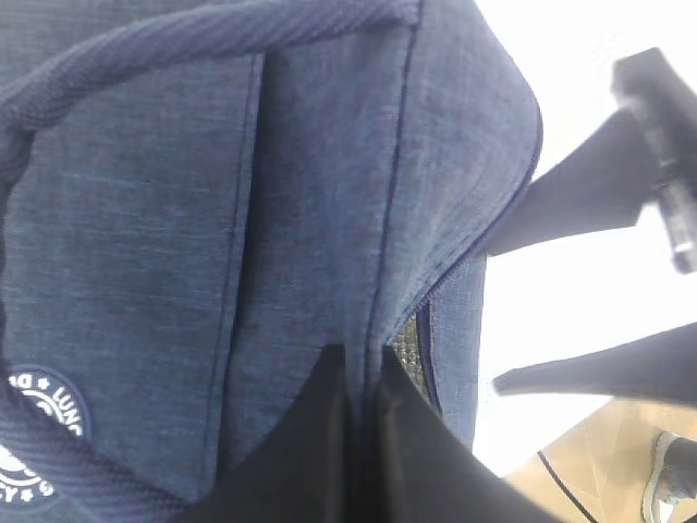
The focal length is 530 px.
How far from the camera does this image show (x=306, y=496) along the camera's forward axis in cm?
6.6

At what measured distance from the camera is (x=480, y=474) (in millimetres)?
71

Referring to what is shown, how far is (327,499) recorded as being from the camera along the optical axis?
65mm

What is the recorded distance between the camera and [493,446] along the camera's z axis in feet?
1.400

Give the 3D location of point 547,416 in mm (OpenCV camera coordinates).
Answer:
(169, 147, 460)

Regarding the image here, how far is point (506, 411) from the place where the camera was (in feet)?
1.433

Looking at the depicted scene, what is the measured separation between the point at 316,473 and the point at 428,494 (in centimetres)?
1.5

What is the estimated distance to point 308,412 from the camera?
0.088 m

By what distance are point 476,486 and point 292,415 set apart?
3.2cm

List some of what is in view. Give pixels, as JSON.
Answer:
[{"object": "round white logo", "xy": [17, 465]}, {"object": "lunch bag", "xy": [272, 217]}]

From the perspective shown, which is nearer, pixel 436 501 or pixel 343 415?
pixel 436 501

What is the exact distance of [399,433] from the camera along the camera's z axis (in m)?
0.082

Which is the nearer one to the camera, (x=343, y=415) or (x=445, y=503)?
(x=445, y=503)

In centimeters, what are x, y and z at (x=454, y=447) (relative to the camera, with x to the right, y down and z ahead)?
(1.5, 3.0, 7.8)

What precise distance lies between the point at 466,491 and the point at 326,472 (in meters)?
0.018

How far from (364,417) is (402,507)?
0.127ft

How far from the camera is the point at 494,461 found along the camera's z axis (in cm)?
42.6
